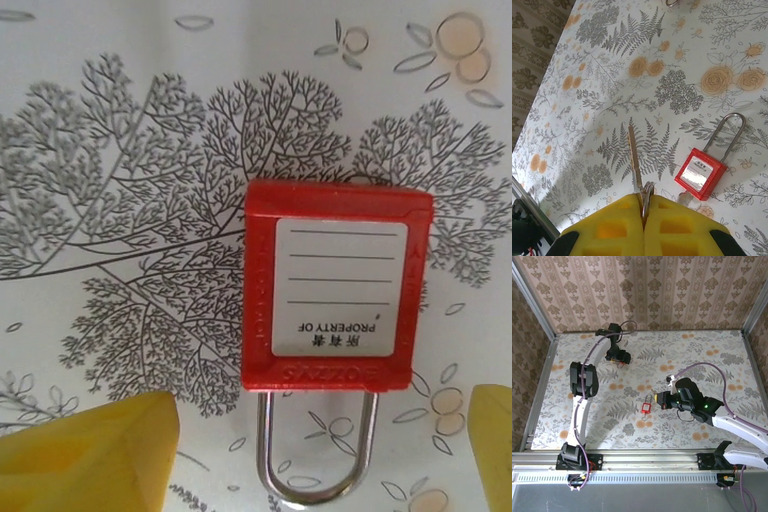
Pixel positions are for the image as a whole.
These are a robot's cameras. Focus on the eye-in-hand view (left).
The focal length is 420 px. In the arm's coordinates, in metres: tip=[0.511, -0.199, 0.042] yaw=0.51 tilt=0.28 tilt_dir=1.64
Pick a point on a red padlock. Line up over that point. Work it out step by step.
Red padlock: pixel (337, 285)
Where the gripper would land: (314, 368)
Gap right in the picture ≈ 0.003 m
Gap up in the picture ≈ 0.029 m
Picture right, in the arm's axes = (cos(yaw), sin(yaw)) = (cos(0.51), sin(0.51)) = (0.873, 0.488)
Picture up, in the arm's axes = (-sin(yaw), cos(yaw)) = (-0.488, 0.873)
Move = gap right * picture right + gap up * picture up = 0.003 * (0.873, 0.488) + 0.029 * (-0.488, 0.873) = (-0.012, 0.027) m
Goal = tip + move = (0.511, -0.199) + (-0.012, 0.027) = (0.499, -0.172) m
Length of the move = sqrt((-0.012)^2 + 0.027^2) = 0.030 m
Already lined up (within 0.02 m)? 0.030 >= 0.02, so no
